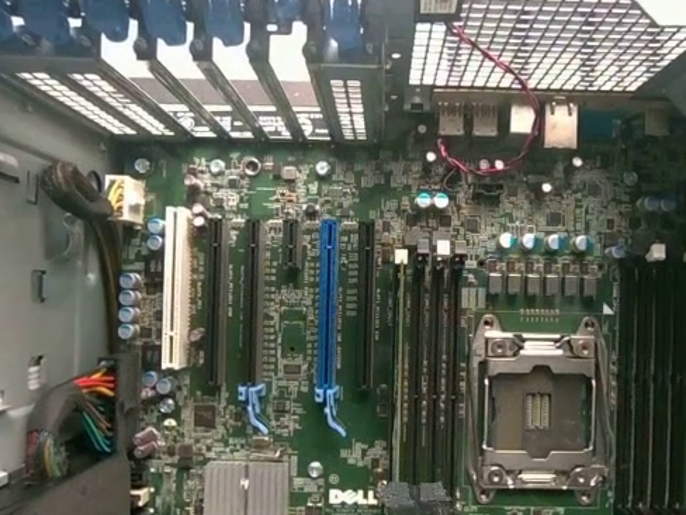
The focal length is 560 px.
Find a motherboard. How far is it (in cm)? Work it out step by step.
Pixel: (356, 321)
Endpoints: (141, 352), (679, 359)
Apparent size = √((679 - 141)² + (359 - 352)²) = 538 px
Physical size ≈ 29.7 cm
Depth = focal length × physical size / apparent size = 560 × 29.7 / 538 = 30.9 cm
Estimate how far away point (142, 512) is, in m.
0.299
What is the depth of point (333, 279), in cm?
30.1
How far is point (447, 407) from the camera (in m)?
0.304
